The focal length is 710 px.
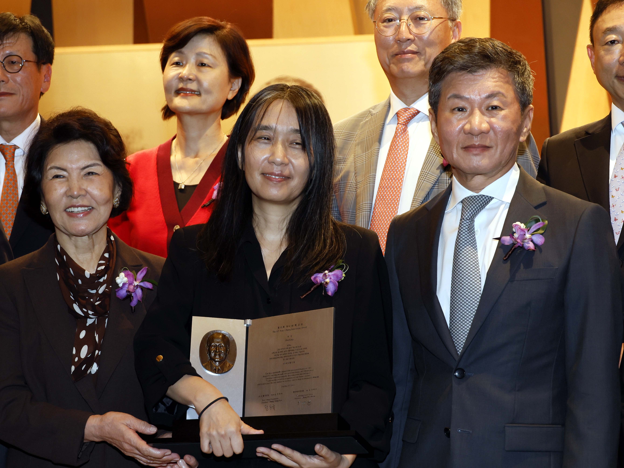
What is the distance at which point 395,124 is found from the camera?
10.8 feet

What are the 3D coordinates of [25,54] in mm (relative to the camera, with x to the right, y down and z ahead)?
(-1517, -948, 3740)

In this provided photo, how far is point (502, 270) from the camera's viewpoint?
7.10ft

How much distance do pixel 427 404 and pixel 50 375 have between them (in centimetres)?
127

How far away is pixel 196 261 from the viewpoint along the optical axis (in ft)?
7.73

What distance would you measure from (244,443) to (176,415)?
35 cm

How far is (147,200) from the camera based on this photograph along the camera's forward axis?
332cm

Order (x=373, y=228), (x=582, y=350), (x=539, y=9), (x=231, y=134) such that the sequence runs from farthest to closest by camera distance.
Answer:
(x=539, y=9), (x=373, y=228), (x=231, y=134), (x=582, y=350)

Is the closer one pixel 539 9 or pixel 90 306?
pixel 90 306

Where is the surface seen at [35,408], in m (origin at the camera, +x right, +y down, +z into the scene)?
(-0.91, 0.57, 2.33)

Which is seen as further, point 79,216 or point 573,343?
point 79,216

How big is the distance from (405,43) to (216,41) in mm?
923

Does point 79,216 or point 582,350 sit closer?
point 582,350

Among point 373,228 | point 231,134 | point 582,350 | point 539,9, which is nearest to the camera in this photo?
point 582,350

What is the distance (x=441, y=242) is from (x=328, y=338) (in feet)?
1.86

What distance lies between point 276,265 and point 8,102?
2097 millimetres

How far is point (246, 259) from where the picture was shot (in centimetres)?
236

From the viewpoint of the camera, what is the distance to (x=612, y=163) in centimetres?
299

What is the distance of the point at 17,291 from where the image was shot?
250cm

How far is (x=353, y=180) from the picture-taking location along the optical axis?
10.4ft

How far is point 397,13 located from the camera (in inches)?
130

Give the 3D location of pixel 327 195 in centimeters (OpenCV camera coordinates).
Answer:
(5, -13, 241)

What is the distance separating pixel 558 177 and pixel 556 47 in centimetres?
202
